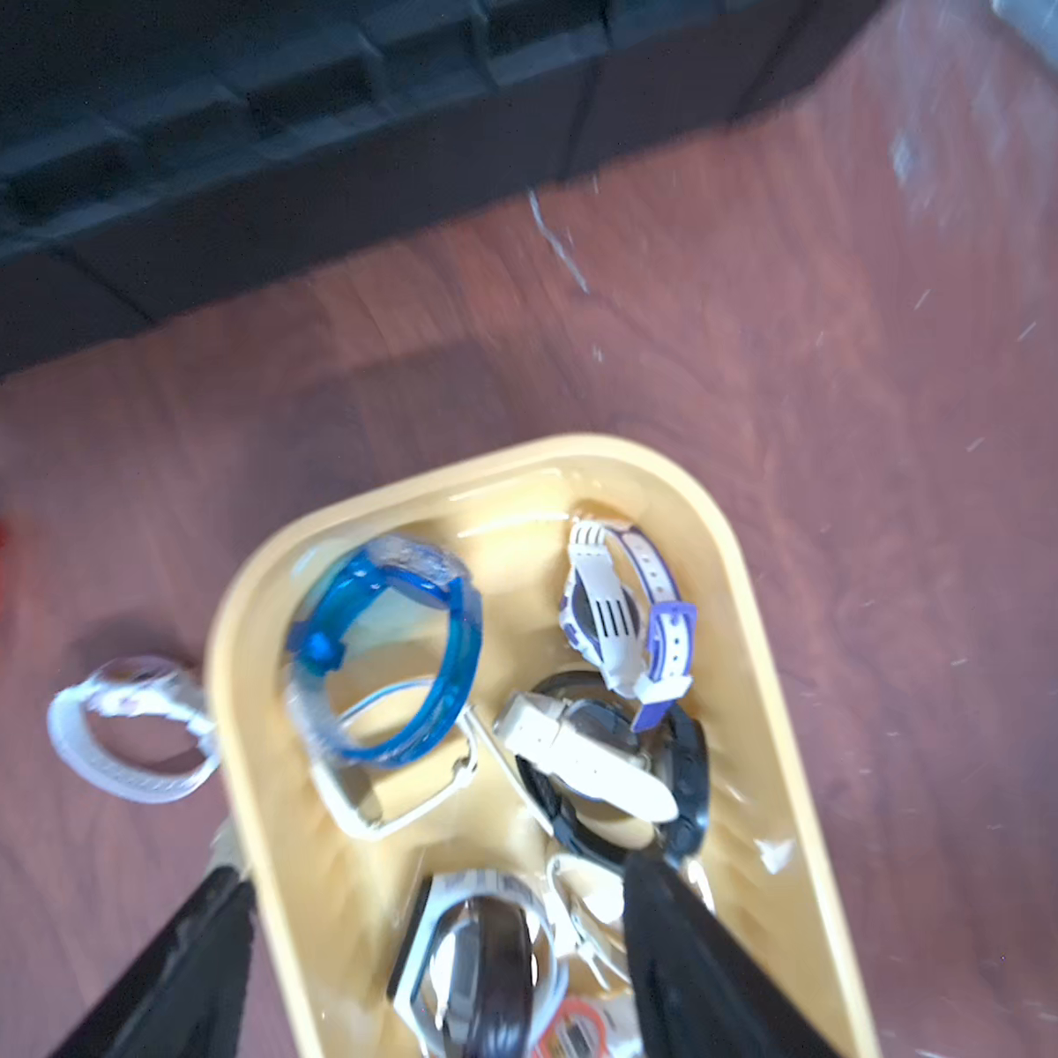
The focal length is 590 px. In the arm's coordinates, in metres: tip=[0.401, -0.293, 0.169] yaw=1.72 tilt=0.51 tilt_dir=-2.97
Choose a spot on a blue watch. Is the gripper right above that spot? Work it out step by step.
Blue watch: at (400, 563)
Spot straight below the gripper: (450, 709)
Offset right in the picture ≈ -0.019 m
Offset up in the picture ≈ 0.047 m
Picture right, in the arm's axes = (cos(yaw), sin(yaw)) = (cos(1.72), sin(1.72)) = (-0.149, 0.989)
Picture up, in the arm's axes = (-sin(yaw), cos(yaw)) = (-0.989, -0.149)
Move = offset right · picture right + offset up · picture up = -0.019 · (-0.149, 0.989) + 0.047 · (-0.989, -0.149) = (-0.044, -0.026) m
Target = tip + move = (0.401, -0.293) + (-0.044, -0.026) = (0.357, -0.319) m
Distance to move = √((-0.044)² + (-0.026)²) = 0.051 m
Lined up (within 0.02 m)? 0.051 ≥ 0.02, so no
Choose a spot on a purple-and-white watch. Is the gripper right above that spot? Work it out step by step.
Purple-and-white watch: at (636, 648)
Spot straight below the gripper: (450, 709)
Offset right in the picture ≈ 0.065 m
Offset up in the picture ≈ 0.018 m
Picture right, in the arm's axes = (cos(yaw), sin(yaw)) = (cos(1.72), sin(1.72)) = (-0.149, 0.989)
Picture up, in the arm's axes = (-sin(yaw), cos(yaw)) = (-0.989, -0.149)
Move = offset right · picture right + offset up · picture up = 0.065 · (-0.149, 0.989) + 0.018 · (-0.989, -0.149) = (-0.027, 0.062) m
Target = tip + move = (0.401, -0.293) + (-0.027, 0.062) = (0.374, -0.231) m
Distance to move = √((-0.027)² + 0.062²) = 0.068 m
Lined up (within 0.02 m)? 0.068 ≥ 0.02, so no
